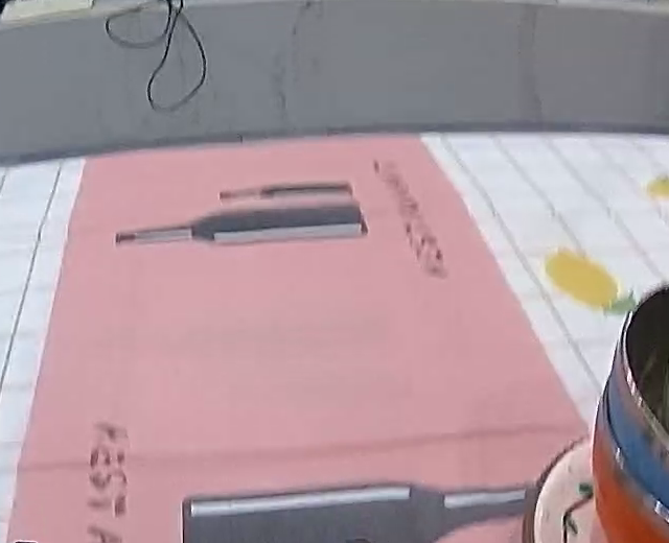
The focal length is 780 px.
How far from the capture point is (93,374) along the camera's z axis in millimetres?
412

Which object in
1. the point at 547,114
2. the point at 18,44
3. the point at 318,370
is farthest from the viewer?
the point at 547,114

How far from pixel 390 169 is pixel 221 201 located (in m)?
0.141

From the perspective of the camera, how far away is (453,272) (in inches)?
19.88

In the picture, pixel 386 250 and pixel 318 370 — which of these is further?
pixel 386 250

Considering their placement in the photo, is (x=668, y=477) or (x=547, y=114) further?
(x=547, y=114)

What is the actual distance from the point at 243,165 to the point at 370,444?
31.6cm

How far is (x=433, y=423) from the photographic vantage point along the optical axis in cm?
38.9

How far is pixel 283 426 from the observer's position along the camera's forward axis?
1.259ft

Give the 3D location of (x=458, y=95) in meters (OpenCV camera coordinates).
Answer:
(0.273, -0.379, 1.645)

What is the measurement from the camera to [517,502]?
13.67 inches

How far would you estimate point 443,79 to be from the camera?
162.4 cm

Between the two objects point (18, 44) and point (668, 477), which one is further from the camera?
point (18, 44)

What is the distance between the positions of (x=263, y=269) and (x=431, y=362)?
131mm

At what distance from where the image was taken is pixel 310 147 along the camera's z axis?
65.9 centimetres

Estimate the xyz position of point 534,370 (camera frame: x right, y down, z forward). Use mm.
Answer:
(113, 52, 427)

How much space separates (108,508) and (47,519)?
1.14 inches

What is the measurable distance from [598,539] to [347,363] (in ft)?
0.565

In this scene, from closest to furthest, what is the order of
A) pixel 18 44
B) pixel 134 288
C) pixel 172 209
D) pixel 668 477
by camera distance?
pixel 668 477
pixel 134 288
pixel 172 209
pixel 18 44

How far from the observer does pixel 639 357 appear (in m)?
0.258

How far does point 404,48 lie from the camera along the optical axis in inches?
62.15

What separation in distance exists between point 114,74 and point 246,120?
28.7cm

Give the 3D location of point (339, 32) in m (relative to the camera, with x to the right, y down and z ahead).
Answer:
(0.022, -0.485, 1.543)
